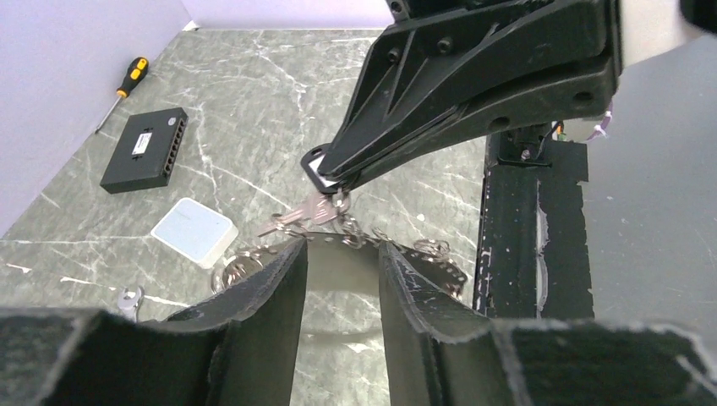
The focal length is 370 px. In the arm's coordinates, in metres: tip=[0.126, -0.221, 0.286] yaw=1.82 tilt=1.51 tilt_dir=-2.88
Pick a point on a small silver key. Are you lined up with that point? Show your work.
Small silver key: pixel (317, 211)
Going straight down, the gripper lands at: (392, 378)
Error right in the picture ≈ -0.014 m
Error up in the picture ≈ 0.024 m
Picture right, in the arm's axes = (cos(yaw), sin(yaw)) = (cos(1.82), sin(1.82)) = (-0.247, 0.969)
Picture up, in the arm's axes = (-sin(yaw), cos(yaw)) = (-0.969, -0.247)
Move = error right * picture right + error up * picture up = -0.014 * (-0.247, 0.969) + 0.024 * (-0.969, -0.247) = (-0.020, -0.019) m
New position = tip + move = (0.126, -0.221) + (-0.020, -0.019) = (0.106, -0.240) m
Distance to move = sqrt((-0.020)^2 + (-0.019)^2) = 0.028 m
Lined up (within 0.02 m)? 0.028 >= 0.02, so no
